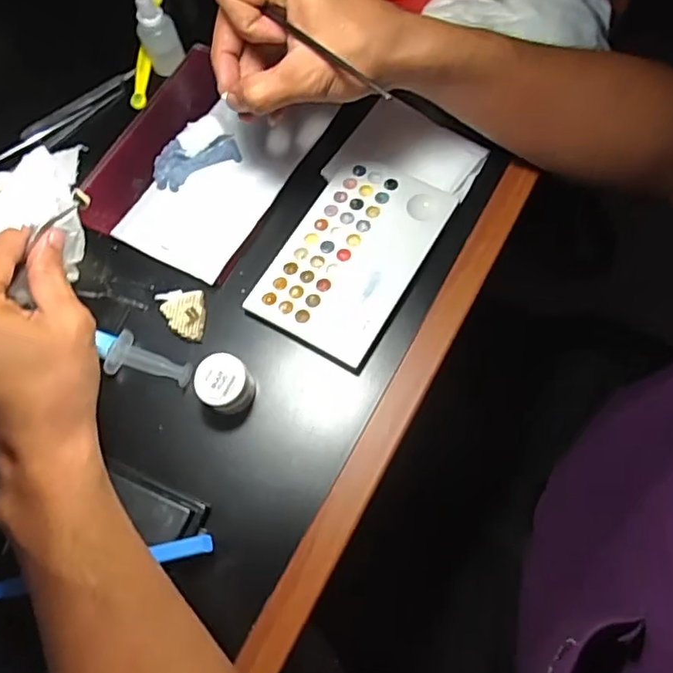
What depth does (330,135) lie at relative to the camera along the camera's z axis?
0.438 meters

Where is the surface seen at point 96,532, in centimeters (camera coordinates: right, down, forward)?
(-11.1, 9.0, 26.9)

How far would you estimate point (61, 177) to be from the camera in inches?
17.70

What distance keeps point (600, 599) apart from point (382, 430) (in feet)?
0.519

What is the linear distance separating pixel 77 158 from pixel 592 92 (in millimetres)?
389

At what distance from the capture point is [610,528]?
38.3cm

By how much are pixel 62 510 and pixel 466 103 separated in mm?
324

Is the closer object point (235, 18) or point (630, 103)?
point (235, 18)

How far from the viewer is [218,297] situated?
1.342ft

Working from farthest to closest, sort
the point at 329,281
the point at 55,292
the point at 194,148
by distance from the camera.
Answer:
the point at 194,148 → the point at 329,281 → the point at 55,292

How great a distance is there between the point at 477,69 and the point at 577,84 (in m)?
0.066

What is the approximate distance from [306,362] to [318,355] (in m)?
0.010

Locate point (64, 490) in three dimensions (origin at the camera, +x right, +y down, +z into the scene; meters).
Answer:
(-0.125, 0.070, 0.266)

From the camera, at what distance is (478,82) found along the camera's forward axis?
35.0 cm

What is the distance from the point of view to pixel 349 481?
35.9 cm

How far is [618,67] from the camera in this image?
1.184ft

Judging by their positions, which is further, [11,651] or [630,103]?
[630,103]

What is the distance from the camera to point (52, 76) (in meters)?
0.737

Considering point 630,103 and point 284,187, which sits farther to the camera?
point 284,187

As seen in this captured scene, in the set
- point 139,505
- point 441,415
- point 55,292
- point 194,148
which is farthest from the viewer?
point 441,415

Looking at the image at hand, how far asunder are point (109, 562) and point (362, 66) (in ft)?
0.966

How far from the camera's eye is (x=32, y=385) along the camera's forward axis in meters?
0.267

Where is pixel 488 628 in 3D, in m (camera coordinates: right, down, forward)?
(0.136, 0.261, 0.533)
